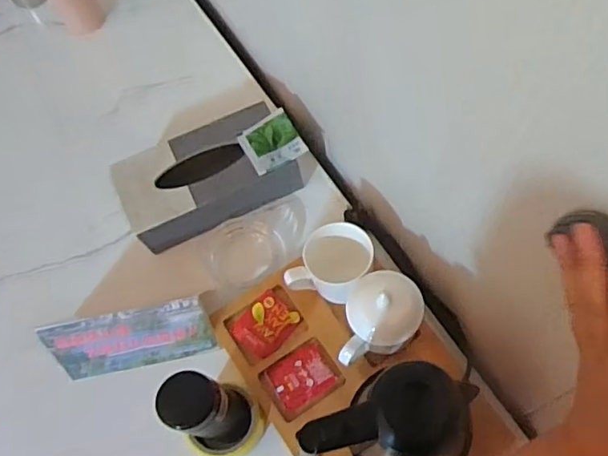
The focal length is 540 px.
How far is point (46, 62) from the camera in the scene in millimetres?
1118

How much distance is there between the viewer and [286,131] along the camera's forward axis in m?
0.80

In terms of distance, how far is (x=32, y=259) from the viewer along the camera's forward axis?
1.11 m

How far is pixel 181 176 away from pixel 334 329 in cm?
30.8

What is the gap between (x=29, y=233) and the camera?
1100 millimetres

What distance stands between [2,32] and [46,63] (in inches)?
3.41

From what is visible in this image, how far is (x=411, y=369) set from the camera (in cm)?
48.6

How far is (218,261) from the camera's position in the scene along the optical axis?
821mm

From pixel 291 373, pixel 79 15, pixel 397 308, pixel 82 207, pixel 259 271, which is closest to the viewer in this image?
pixel 397 308

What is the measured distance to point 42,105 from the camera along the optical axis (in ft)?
3.64

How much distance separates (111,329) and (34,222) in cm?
47.1

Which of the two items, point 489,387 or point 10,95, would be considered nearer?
point 489,387

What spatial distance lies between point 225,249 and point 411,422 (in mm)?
420

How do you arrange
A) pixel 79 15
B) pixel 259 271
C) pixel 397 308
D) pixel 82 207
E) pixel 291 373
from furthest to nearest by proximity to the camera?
pixel 82 207 → pixel 79 15 → pixel 259 271 → pixel 291 373 → pixel 397 308

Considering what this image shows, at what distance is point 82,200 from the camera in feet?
3.79

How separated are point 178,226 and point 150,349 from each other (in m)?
0.17

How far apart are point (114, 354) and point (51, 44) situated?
0.67 meters

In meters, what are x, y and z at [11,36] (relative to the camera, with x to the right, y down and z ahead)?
(-0.520, -0.339, 1.111)

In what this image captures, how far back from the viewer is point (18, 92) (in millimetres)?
1089

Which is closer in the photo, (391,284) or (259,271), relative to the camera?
(391,284)

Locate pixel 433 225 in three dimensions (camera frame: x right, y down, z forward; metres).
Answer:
(0.191, -0.002, 0.775)

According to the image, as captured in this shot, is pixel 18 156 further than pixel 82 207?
No

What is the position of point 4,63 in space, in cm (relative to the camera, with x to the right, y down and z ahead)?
(-52.9, -28.7, 109.7)
